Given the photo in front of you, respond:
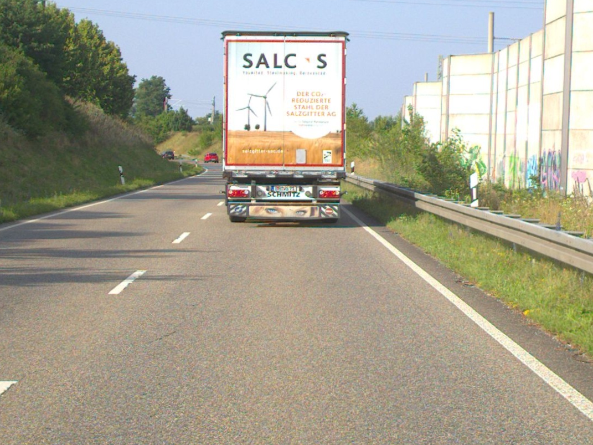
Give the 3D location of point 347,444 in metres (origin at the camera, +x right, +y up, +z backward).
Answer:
(0.28, -1.19, -10.33)

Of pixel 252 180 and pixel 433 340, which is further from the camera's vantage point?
pixel 252 180

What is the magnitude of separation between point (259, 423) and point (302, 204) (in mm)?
27573

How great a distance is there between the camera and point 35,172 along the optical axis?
71605 millimetres

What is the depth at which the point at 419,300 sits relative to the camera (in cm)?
2066

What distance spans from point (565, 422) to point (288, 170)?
1076 inches

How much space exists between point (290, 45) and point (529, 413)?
27.2 meters

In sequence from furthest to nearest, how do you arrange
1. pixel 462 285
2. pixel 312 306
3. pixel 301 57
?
pixel 301 57
pixel 462 285
pixel 312 306

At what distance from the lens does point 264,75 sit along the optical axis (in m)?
38.3

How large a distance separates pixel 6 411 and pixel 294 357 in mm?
3736

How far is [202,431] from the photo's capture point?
10.7 meters

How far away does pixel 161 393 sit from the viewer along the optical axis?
1253cm

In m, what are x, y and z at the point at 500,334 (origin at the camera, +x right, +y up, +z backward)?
(1.80, -0.98, -16.74)

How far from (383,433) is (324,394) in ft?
5.92

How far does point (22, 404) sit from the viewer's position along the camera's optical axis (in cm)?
1183

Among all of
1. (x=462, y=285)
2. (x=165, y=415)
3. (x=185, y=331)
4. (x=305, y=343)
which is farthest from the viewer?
(x=462, y=285)

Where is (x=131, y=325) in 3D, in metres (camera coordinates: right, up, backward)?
(-1.51, -0.93, -17.46)

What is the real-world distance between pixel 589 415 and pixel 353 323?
21.4 feet

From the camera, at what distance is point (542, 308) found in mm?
18206

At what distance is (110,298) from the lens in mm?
20517

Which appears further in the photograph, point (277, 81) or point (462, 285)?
point (277, 81)

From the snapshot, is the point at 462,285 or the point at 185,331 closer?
the point at 185,331

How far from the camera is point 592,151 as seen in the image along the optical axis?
4912 cm
